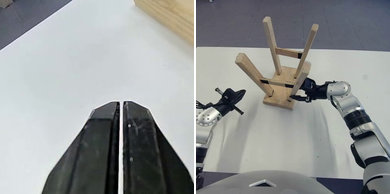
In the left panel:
what is distance of the spot at pixel [146, 1] to the camera
1. 26.9 centimetres
2. 14.2 centimetres
3. 50.8 centimetres
4. 7.5 centimetres
1
Need depth of the spot at pixel [183, 16] from the camera.
1. 43.3 centimetres
2. 29.3 centimetres
3. 13.5 centimetres
4. 19.9 centimetres
4
Which of the spot at pixel [165, 2] and the spot at pixel [97, 115] is at the front, depth-wise?
1. the spot at pixel [165, 2]
2. the spot at pixel [97, 115]
2
Ranking the spot at pixel [159, 92] and the spot at pixel [148, 138] by distance from the camera, which comes out farther?
1. the spot at pixel [148, 138]
2. the spot at pixel [159, 92]
2
How far does the spot at pixel [165, 2] sit from the spot at pixel [183, 16]?
1. 1.9 centimetres
2. 4.0 centimetres
2
How far are the spot at pixel [97, 115] and the spot at pixel [148, 138] from each other?
1. 7.9 centimetres
2. 3.2 centimetres
3. 2.1 centimetres
4. 5.1 centimetres
3
What's the z-distance of the spot at pixel [59, 166] from the camera?
1. 9.9 centimetres
2. 4.2 centimetres
3. 6.4 centimetres
4. 2.8 centimetres
3
